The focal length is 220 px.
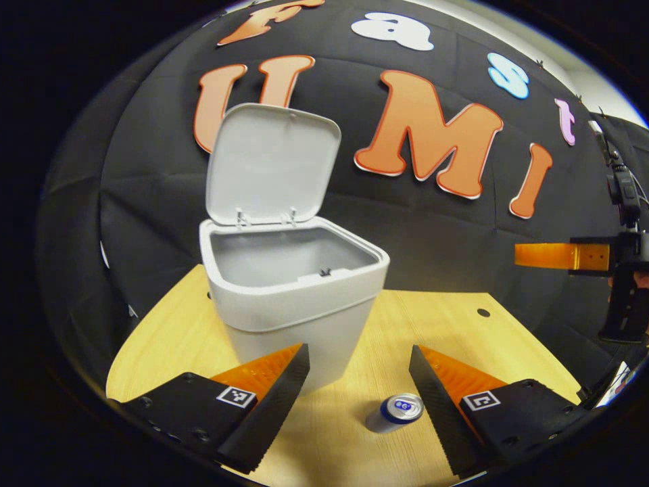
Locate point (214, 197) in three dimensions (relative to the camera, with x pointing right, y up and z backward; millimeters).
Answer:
(-164, 76, -286)

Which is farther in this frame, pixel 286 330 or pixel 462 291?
pixel 462 291

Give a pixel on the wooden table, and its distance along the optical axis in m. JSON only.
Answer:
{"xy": [439, 324], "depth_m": 0.523}

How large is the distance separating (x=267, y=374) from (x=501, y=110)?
0.758 m

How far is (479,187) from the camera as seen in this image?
0.456 meters

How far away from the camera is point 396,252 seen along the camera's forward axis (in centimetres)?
58.8

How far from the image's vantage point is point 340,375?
1.119 feet

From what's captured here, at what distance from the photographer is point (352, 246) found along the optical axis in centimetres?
32.7

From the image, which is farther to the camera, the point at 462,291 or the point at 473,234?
the point at 462,291

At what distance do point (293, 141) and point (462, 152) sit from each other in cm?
40.4

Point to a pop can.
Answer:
(396,410)

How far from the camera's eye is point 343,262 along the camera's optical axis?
0.358 m

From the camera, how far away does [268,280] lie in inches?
16.49

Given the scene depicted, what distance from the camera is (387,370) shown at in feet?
1.212

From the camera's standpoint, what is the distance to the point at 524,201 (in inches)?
18.36

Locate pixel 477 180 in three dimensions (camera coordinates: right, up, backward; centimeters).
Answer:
(39.4, 19.8, -44.6)

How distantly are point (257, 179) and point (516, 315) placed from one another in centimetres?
119.8

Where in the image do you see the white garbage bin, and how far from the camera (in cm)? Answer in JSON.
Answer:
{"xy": [291, 304], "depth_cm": 18.6}

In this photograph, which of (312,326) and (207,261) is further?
(312,326)

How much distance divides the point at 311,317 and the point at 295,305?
0.031 m
